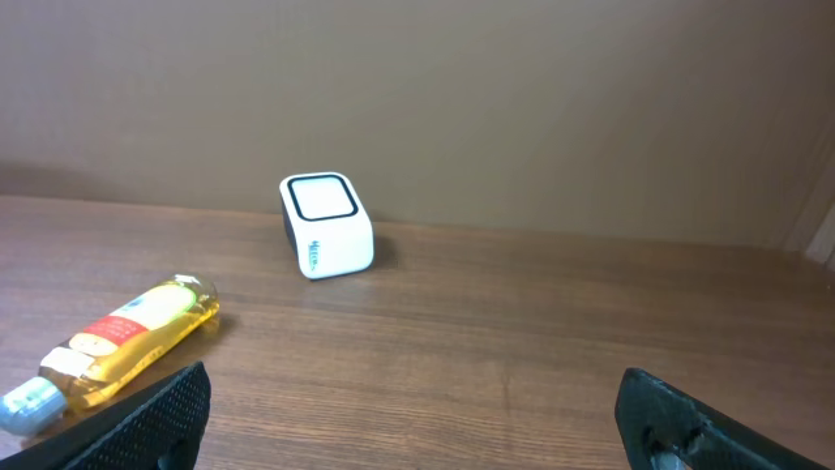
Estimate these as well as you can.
The side-to-side move that centers the gripper on the bottle near (94,363) is 22.9 centimeters to the left.
The forward offset of the bottle near (94,363) from the gripper's fingertips along the tool axis is 16.0 centimeters.
